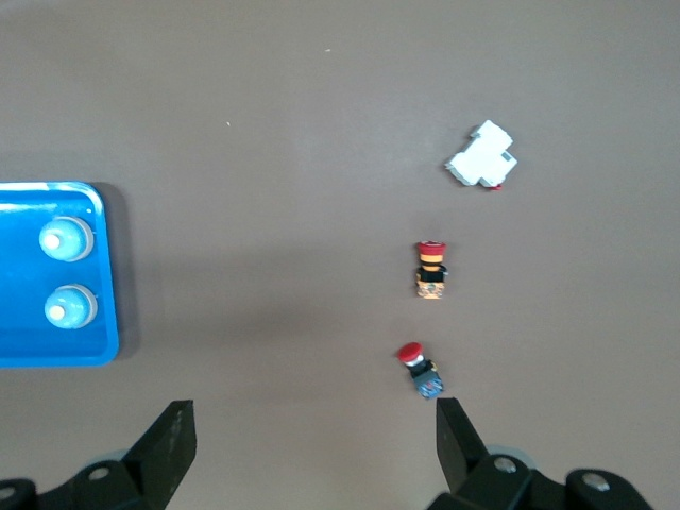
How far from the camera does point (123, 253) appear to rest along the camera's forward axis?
1.948 feet

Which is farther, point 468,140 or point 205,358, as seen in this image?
point 205,358

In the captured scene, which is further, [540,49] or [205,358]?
[205,358]

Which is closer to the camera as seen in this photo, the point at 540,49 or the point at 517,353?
the point at 540,49

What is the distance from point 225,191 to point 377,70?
26.5 centimetres

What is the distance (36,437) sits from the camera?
2.105 feet

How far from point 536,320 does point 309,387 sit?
348 millimetres

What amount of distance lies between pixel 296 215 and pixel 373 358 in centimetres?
23.9

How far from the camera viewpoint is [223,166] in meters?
0.571

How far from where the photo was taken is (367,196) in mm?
573

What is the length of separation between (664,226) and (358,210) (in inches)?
16.97

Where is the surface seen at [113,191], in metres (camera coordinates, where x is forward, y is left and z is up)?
(0.580, 0.326, 0.092)

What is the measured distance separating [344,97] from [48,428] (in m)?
0.678

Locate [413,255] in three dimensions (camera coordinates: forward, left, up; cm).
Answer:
(58.5, -10.1, 0.2)

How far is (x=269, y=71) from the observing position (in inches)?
21.67

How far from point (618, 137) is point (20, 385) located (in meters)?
0.948

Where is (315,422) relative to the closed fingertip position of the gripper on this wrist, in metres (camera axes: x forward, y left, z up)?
(0.465, 0.032, -0.194)

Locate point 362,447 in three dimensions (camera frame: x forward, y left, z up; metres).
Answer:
(0.634, -0.031, -0.296)

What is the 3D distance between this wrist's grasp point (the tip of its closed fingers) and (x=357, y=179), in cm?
44.1

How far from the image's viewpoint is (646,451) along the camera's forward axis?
2.056ft

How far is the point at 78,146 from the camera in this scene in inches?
22.47

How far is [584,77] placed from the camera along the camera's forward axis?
0.544m

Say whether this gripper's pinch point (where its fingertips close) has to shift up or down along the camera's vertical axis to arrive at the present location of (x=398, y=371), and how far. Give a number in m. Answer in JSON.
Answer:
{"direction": "down", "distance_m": 0.111}

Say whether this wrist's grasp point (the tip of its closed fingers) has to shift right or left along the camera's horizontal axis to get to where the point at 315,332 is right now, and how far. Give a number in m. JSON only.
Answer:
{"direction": "left", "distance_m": 0.030}

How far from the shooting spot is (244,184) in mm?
574
